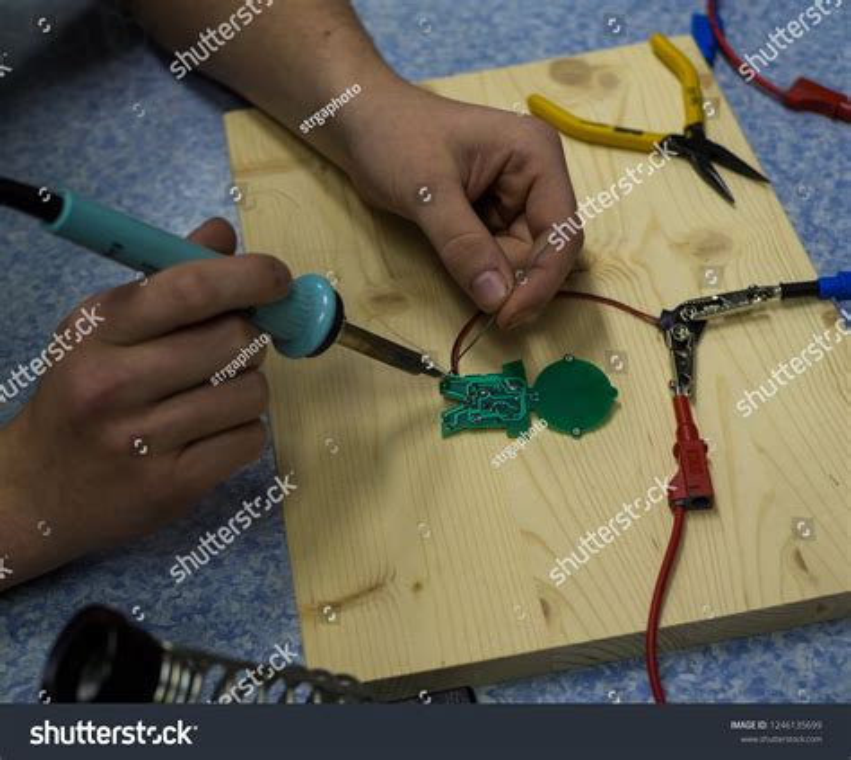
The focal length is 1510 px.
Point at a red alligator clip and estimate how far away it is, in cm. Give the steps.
Location: (690, 462)
Edges: (681, 394), (693, 507)
Span in the image = √((693 - 681)² + (507 - 394)²) = 114 px
True span ≈ 4.9 cm
Depth = focal length × true span / span in the image = 1510 × 4.9 / 114 = 64.9 cm
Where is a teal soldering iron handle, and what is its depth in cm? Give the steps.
Location: (164, 248)
Edges: (63, 212), (336, 331)
Span in the image = √((336 - 63)² + (331 - 212)²) = 298 px
True span ≈ 11.7 cm
Depth = focal length × true span / span in the image = 1510 × 11.7 / 298 = 59.3 cm
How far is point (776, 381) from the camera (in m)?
0.69
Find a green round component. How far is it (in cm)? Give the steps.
Location: (573, 396)
Edges: (534, 394), (614, 397)
Span in the image = √((614 - 534)² + (397 - 394)²) = 80 px
True span ≈ 3.7 cm
Depth = focal length × true span / span in the image = 1510 × 3.7 / 80 = 69.8 cm
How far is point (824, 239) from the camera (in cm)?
76.2
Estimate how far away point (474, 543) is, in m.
0.65
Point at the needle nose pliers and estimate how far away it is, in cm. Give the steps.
Location: (657, 141)
Edges: (530, 96), (767, 178)
Span in the image = √((767 - 530)² + (178 - 96)²) = 251 px
True span ≈ 13.0 cm
Depth = focal length × true span / span in the image = 1510 × 13.0 / 251 = 78.2 cm
